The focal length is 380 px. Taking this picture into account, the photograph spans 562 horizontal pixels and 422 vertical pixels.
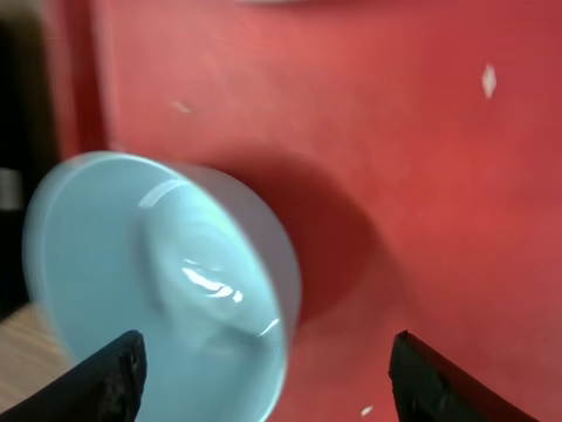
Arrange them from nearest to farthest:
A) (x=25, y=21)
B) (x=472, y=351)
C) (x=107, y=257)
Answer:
(x=472, y=351), (x=107, y=257), (x=25, y=21)

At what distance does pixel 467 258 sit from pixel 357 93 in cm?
6.9

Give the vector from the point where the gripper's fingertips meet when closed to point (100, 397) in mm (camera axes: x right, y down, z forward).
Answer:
(-30, 0, -26)

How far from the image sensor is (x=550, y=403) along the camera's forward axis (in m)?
0.136

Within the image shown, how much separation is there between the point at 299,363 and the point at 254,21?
146 mm

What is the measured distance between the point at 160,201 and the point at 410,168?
10.2cm

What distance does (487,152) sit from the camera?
12.3cm

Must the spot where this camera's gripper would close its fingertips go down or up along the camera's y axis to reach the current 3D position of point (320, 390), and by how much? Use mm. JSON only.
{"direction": "down", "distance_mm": 48}

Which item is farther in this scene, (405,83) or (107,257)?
(107,257)

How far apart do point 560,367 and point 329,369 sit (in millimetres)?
84

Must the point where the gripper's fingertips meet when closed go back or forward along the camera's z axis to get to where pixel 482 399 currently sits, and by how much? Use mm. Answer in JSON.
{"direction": "back", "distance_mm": 32}

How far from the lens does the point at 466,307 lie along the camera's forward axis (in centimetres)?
13.9

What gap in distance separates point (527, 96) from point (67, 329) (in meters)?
0.185

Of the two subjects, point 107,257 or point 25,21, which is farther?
point 25,21

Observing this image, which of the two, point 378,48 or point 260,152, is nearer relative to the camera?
point 378,48

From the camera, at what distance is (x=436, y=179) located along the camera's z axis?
13.1 cm

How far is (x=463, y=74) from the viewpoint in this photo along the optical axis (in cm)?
12.0

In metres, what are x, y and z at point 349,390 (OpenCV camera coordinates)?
(0.030, 0.079, 0.168)

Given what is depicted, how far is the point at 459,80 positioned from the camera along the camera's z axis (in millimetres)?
121

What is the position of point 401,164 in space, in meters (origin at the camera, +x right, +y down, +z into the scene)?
(0.042, -0.016, 0.134)

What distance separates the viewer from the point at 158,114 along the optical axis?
0.168 m

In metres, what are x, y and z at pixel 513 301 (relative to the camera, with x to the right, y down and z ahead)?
(0.079, 0.031, 0.132)

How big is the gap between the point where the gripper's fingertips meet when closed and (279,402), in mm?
109

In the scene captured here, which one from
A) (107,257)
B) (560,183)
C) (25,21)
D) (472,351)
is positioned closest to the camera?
(560,183)

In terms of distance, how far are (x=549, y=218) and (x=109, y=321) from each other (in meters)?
0.171

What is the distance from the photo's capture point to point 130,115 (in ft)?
0.574

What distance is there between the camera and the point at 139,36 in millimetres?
162
